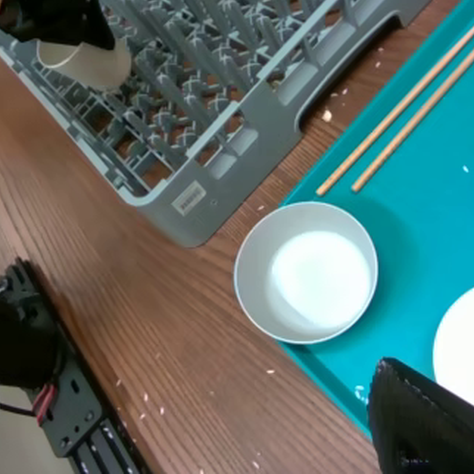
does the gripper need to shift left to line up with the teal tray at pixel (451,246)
No
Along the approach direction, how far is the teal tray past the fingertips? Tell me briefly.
Still 26.9 cm.
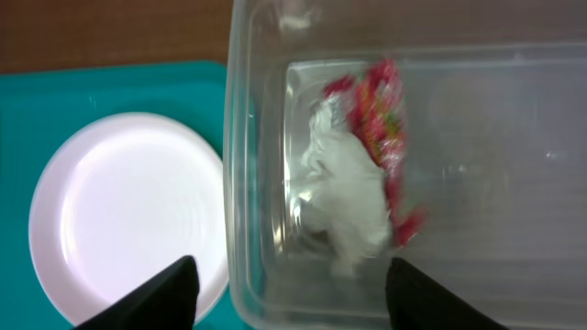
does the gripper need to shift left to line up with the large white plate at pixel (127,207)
Yes
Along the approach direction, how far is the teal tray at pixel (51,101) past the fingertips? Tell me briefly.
Still 21.3 cm.
